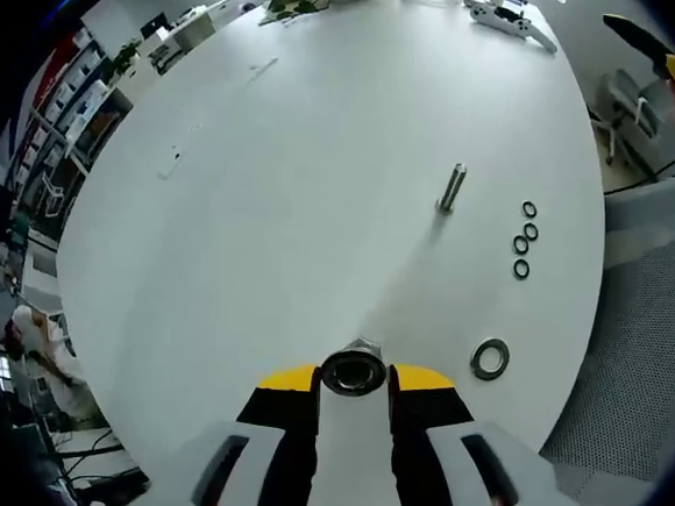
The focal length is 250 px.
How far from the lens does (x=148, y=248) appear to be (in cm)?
26.8

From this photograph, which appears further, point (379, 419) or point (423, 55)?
point (423, 55)

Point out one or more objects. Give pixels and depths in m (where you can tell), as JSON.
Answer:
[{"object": "metal stud", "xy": [453, 189], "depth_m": 0.175}, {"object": "big nut", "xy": [353, 371], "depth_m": 0.125}, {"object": "white table", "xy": [311, 183], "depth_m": 0.241}, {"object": "large washer", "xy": [490, 358], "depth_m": 0.163}, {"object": "white controller", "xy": [512, 25]}]

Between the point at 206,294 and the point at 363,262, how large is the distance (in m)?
0.164

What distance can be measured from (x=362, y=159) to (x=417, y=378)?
0.695ft

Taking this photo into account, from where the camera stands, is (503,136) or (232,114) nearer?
(503,136)

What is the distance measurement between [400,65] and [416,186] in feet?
0.762

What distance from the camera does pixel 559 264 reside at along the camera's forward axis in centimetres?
16.9

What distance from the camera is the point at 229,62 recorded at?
0.397 meters

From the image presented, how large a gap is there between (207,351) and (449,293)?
236 millimetres

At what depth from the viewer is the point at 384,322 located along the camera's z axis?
0.190 m

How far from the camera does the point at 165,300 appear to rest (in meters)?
0.238

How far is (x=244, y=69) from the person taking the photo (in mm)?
363

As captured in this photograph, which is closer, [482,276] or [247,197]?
[482,276]

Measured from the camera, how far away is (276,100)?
11.80 inches

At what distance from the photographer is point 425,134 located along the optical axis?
23.7 cm

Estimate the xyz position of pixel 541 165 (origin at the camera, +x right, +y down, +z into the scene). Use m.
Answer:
(0.238, -0.105, 0.201)

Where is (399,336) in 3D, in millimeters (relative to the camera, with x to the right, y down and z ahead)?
(49, 67, 185)
